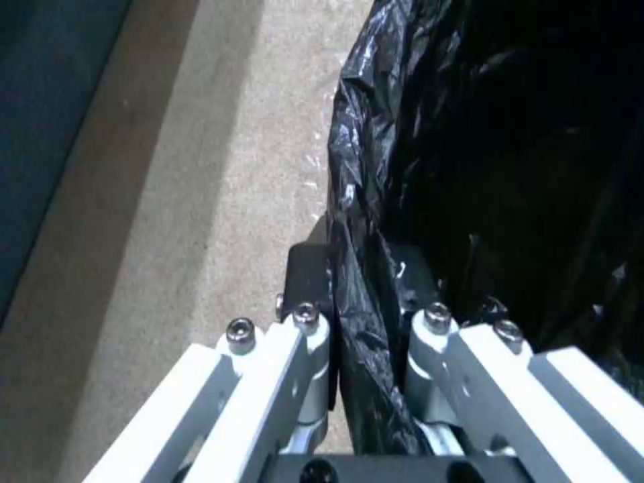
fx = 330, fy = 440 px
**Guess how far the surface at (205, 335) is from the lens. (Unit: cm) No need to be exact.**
43 centimetres.

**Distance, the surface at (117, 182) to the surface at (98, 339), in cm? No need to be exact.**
21 centimetres.

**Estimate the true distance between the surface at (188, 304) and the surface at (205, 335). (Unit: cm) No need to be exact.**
5 centimetres.

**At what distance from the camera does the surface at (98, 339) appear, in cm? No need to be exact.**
47 centimetres.

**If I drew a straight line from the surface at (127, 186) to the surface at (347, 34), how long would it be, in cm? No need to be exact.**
42 centimetres.

